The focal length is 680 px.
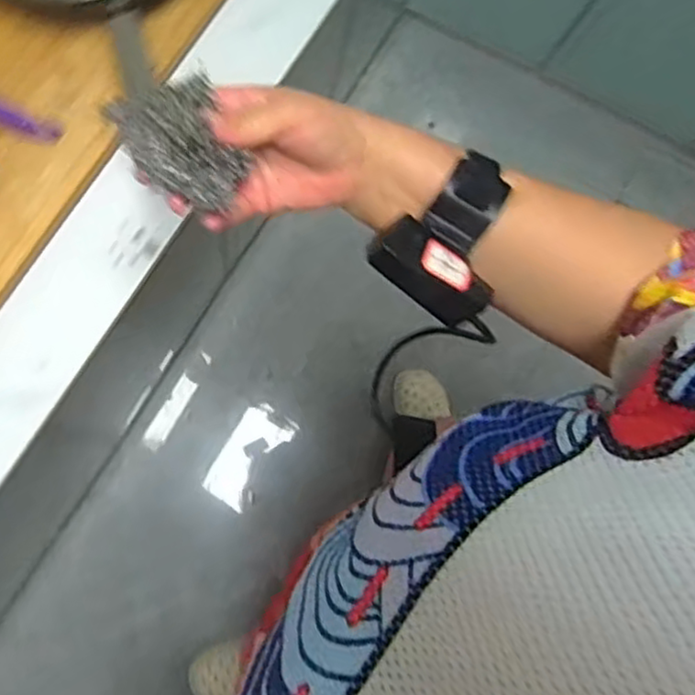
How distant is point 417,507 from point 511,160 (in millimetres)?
1463

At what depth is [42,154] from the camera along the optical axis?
2.090ft

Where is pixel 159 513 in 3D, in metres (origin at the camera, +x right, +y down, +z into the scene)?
(-0.385, 0.318, 1.395)

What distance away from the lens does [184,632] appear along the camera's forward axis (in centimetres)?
140.9

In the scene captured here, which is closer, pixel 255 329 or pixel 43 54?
pixel 43 54

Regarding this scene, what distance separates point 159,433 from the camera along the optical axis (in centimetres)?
138.5

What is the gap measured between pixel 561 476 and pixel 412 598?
0.230 feet

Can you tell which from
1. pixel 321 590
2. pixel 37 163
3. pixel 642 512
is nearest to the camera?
pixel 642 512

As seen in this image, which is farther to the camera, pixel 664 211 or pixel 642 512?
pixel 664 211

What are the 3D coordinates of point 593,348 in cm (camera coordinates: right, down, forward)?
(13.6, -0.5, 43.8)

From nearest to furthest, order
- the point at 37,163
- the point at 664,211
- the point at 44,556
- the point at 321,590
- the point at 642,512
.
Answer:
1. the point at 642,512
2. the point at 321,590
3. the point at 37,163
4. the point at 44,556
5. the point at 664,211

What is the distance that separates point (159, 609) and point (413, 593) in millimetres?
1261

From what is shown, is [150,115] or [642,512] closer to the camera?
[642,512]

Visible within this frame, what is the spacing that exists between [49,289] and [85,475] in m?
0.771

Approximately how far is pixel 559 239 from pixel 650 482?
18.7 centimetres

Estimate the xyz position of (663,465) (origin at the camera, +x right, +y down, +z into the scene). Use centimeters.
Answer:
(9.9, 3.4, 26.1)

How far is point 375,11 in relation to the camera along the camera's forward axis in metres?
1.434

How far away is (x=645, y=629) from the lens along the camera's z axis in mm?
227

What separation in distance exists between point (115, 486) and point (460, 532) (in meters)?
1.204

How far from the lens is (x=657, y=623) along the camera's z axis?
0.227m

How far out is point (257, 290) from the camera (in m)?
1.402

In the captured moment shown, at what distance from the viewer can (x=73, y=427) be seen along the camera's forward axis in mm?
1299

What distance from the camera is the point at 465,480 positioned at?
0.300 m
